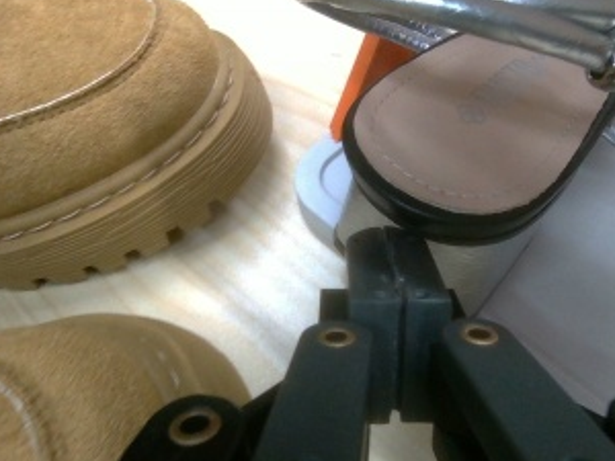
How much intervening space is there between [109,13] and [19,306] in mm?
105

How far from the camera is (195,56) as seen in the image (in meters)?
0.141

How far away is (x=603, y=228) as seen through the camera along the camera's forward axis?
13.7cm

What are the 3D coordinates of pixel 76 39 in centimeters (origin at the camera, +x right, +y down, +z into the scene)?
(-6.5, -5.4, 13.2)

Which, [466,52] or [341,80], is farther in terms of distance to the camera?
[341,80]

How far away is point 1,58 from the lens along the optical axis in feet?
0.417

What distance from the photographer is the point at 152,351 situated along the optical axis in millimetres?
100

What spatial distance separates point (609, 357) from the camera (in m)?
0.115

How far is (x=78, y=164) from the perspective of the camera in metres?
0.133

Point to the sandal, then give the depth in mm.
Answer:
[480, 142], 98 mm

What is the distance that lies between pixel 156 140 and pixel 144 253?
4.3 cm

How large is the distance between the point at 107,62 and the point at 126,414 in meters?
0.097

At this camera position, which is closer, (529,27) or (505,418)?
(505,418)

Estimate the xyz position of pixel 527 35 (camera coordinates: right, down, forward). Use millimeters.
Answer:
(38, -33, 73)

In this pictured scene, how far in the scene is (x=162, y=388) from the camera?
0.307 ft

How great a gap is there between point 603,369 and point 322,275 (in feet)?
0.288

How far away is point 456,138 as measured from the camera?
3.91 inches

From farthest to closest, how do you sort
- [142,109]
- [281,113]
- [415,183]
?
[281,113], [142,109], [415,183]
